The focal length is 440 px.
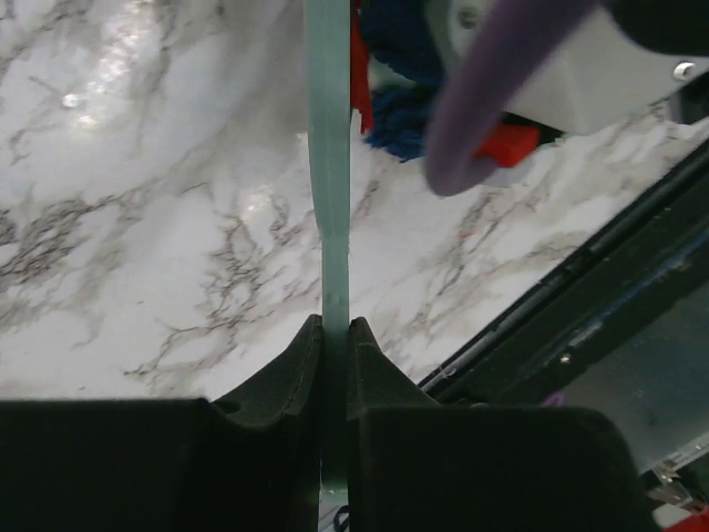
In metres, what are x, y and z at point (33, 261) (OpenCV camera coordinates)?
(-0.178, -0.006, 0.236)

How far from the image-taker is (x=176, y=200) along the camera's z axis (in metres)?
0.235

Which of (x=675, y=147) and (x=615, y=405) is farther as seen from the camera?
(x=615, y=405)

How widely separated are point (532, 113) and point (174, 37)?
0.156 metres

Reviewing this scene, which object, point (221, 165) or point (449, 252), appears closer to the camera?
point (221, 165)

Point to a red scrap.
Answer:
(357, 67)

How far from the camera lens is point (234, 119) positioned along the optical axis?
21.7 cm

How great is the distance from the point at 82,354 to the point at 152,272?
83 mm

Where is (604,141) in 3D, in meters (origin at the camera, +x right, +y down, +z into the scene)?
(0.160, -0.084, 0.279)

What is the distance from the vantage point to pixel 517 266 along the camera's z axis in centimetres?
33.2

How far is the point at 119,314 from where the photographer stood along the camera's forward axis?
271mm

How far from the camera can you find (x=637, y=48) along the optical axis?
0.406ft

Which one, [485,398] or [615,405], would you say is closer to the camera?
[485,398]

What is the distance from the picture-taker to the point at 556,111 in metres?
0.128

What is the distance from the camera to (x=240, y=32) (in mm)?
194

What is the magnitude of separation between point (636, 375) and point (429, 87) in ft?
1.416

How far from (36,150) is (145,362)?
156mm

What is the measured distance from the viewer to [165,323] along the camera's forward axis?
284mm
